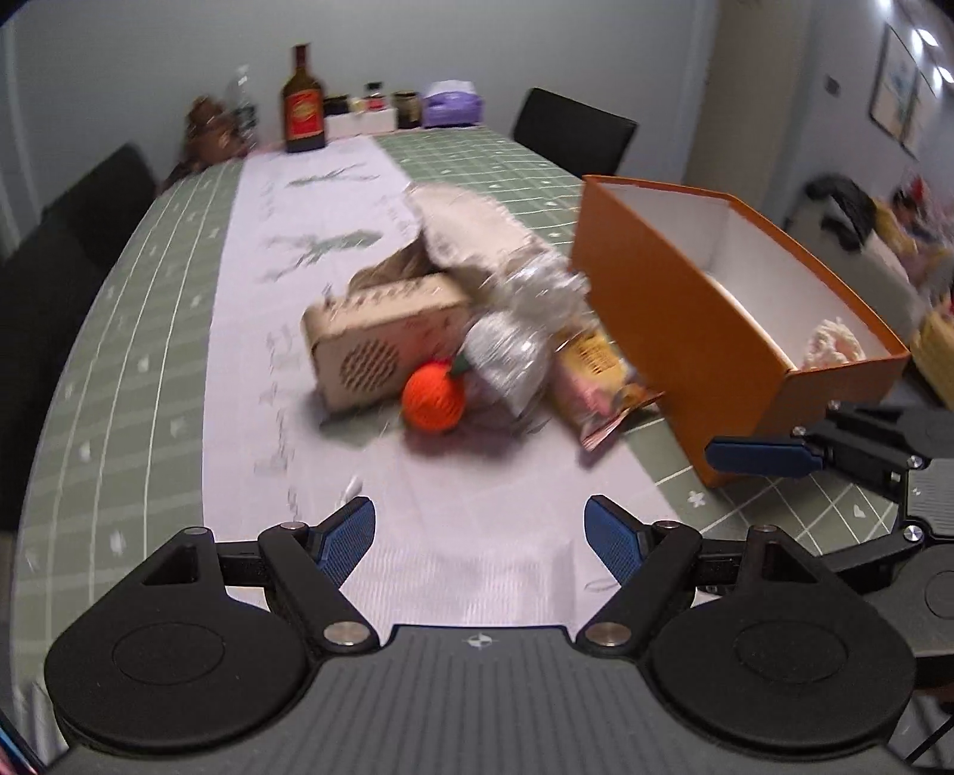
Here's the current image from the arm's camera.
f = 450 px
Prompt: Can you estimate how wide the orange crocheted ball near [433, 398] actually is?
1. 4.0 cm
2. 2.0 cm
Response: 1. 4.0 cm

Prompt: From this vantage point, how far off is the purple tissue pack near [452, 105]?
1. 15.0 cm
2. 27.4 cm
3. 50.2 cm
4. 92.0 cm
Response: 4. 92.0 cm

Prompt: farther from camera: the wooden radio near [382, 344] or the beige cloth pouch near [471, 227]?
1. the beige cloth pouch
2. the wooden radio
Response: 1. the beige cloth pouch

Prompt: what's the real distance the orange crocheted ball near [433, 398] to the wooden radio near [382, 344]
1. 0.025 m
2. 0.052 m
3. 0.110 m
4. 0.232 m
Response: 2. 0.052 m

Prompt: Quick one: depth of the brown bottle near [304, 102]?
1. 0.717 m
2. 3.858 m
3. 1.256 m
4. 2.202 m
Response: 1. 0.717 m

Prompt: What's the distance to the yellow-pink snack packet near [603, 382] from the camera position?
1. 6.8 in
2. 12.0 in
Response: 2. 12.0 in

